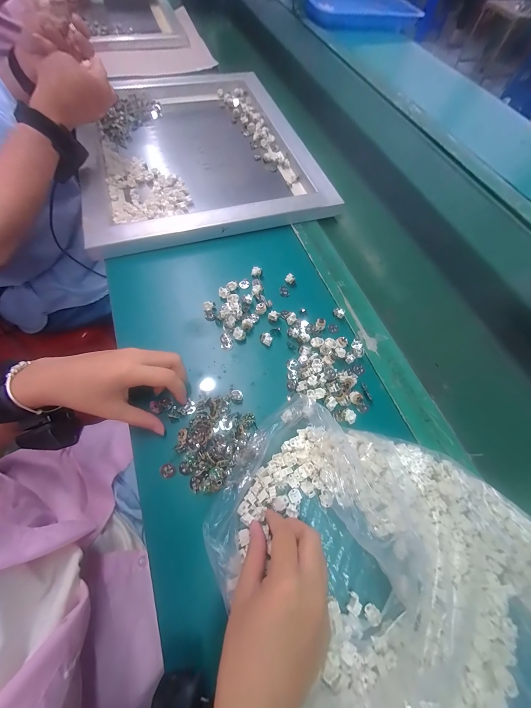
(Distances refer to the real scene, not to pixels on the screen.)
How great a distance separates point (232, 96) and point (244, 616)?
916 millimetres

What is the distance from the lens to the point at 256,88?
627 mm

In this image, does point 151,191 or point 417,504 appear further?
point 151,191

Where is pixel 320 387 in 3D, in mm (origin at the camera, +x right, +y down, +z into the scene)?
(66, 40, 316)

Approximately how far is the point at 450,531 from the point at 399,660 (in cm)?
11.5

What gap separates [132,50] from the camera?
737 mm

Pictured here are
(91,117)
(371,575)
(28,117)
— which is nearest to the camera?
(371,575)

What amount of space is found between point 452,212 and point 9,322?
3.070 ft

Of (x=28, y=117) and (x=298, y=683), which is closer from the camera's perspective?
(x=298, y=683)

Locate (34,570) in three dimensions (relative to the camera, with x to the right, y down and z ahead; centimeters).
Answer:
(-20.2, 18.9, 22.9)

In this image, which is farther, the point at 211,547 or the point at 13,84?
the point at 13,84

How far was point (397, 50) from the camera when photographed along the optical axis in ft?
3.21

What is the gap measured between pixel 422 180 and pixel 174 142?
504 mm

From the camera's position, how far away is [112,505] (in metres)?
0.35

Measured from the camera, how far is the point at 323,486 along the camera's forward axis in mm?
273

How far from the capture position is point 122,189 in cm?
46.7

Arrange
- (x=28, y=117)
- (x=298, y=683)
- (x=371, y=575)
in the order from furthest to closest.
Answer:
(x=28, y=117) → (x=371, y=575) → (x=298, y=683)

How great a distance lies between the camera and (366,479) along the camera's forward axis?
0.27 m

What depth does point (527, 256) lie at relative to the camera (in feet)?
1.47

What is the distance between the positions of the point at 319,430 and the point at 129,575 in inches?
11.42

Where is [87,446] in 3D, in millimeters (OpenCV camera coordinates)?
(-265, 138, 391)

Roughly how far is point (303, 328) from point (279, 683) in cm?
31.6

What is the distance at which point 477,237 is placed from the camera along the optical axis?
46.8 cm
